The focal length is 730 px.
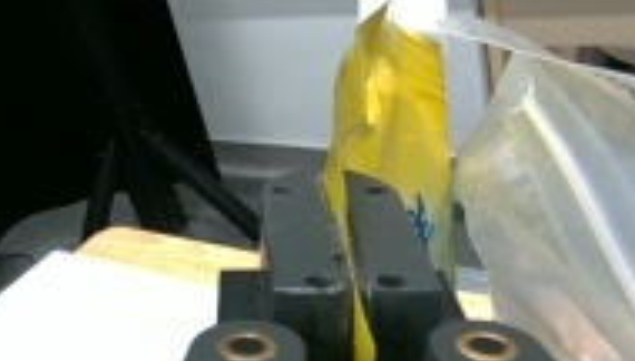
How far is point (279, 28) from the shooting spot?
159.8cm

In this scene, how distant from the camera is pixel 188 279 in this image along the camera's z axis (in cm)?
56.2

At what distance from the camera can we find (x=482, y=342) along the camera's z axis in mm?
73

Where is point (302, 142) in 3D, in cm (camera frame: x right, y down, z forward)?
(-4.1, -9.3, 176.0)

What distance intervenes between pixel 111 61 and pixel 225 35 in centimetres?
31.8

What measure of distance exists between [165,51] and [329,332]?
4.705 feet

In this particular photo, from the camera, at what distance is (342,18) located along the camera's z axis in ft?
4.969

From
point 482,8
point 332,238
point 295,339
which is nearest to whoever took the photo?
point 295,339

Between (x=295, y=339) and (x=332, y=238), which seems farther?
(x=332, y=238)

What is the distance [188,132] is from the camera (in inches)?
61.96

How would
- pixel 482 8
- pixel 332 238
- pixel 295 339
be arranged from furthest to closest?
pixel 482 8 > pixel 332 238 > pixel 295 339

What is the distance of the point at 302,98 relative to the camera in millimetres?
1682

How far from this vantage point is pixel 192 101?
152.6cm

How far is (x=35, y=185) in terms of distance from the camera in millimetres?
1697

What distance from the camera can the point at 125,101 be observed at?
59.05 inches

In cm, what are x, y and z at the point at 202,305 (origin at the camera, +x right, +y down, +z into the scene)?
(-8.3, 8.9, 51.0)

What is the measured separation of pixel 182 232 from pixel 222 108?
33.3cm

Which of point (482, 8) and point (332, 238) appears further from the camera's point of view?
point (482, 8)

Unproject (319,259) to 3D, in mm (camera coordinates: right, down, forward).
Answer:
(0, 10, 88)

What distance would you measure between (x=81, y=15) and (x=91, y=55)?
8.3 centimetres

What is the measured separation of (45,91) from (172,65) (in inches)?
14.67

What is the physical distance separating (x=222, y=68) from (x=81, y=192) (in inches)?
18.70
